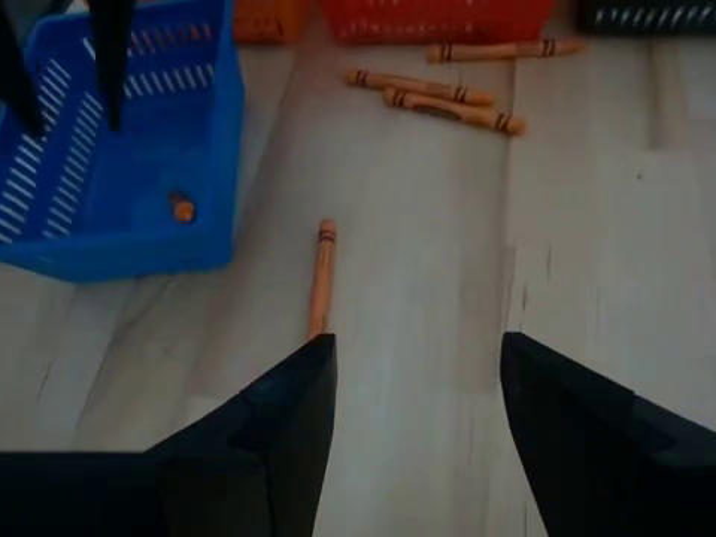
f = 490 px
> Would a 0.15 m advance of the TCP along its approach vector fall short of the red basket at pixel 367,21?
yes
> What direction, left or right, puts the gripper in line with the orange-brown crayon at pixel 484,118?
right
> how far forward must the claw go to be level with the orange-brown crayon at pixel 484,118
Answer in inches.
7.1 in
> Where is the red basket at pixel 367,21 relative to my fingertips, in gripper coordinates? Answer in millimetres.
left by 15 mm, up by 94 mm, forward by 229 mm
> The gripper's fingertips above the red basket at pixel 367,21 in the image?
no
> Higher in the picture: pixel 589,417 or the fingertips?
the fingertips
